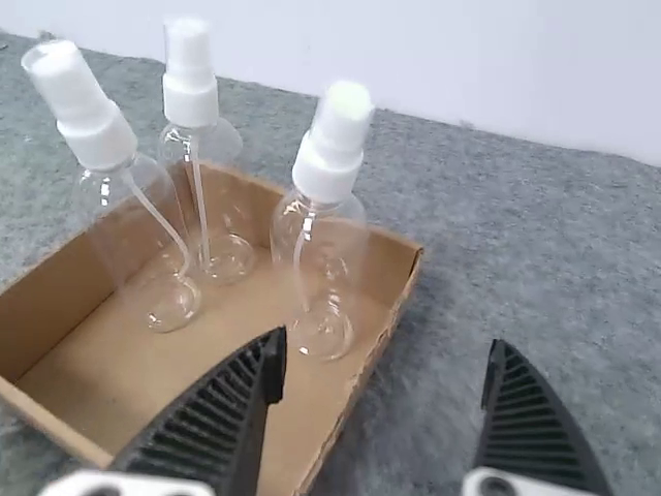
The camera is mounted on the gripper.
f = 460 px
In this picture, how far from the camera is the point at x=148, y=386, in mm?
237 millimetres
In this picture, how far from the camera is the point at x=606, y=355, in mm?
262 millimetres
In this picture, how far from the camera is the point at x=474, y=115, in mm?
415 millimetres
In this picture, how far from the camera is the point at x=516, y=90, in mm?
389 millimetres
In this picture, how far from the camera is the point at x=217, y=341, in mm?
256 millimetres
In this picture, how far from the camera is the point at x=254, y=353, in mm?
115 millimetres
